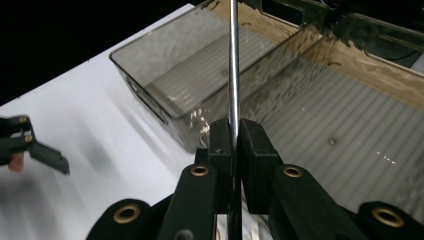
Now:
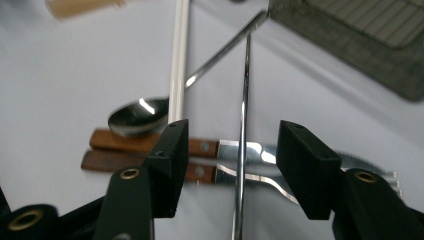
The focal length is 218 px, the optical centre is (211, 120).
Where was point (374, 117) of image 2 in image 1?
out of view
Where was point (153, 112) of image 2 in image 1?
out of view
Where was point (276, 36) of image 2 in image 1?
out of view
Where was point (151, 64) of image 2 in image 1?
out of view
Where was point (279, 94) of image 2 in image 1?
out of view
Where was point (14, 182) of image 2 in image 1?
out of view
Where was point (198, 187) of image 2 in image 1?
out of view
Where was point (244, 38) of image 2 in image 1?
out of view
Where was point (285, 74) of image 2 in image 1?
out of view
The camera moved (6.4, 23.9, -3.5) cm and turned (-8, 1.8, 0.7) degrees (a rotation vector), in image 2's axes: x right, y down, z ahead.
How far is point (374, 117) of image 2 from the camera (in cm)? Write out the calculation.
In image 1: out of view, so can't triangulate
Depth ≈ 16.1 cm
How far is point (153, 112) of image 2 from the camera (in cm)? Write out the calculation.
In image 1: out of view, so can't triangulate
Depth ≈ 16.2 cm
